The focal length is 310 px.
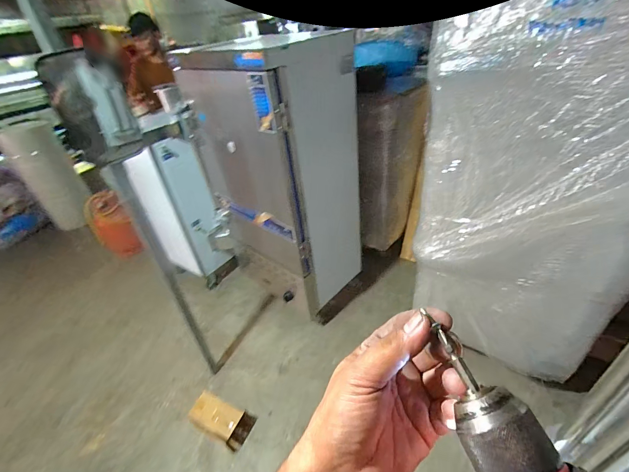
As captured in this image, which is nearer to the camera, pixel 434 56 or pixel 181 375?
pixel 434 56

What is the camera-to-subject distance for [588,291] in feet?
3.795

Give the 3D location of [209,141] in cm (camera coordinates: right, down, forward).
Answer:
(-56.8, -50.8, 168.6)

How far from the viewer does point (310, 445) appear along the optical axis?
0.218m

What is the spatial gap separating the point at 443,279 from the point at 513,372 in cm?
58.2

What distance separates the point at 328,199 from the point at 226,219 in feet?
2.237

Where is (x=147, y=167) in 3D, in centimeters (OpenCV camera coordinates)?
(-94.7, -38.6, 177.3)

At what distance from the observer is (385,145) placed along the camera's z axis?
184.0 centimetres

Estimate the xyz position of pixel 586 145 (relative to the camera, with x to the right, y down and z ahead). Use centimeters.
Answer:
(74.1, -24.6, 84.9)

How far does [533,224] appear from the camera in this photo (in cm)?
105.5

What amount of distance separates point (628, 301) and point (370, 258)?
134.0 centimetres

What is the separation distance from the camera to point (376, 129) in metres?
1.812

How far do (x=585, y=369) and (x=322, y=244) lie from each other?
4.160ft

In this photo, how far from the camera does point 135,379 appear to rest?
1751 mm

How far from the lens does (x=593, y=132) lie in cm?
82.7

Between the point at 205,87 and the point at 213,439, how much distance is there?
1.627 m

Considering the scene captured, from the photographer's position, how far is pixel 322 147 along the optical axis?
1558 mm

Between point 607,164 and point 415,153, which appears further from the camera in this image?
point 415,153

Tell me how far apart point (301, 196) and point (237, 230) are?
33.22 inches

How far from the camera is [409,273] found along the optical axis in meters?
2.078

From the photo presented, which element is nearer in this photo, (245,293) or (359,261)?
(359,261)

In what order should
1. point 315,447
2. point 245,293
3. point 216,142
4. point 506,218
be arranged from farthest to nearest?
point 245,293 > point 216,142 > point 506,218 > point 315,447

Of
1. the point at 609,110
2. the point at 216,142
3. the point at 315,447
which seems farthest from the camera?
the point at 216,142
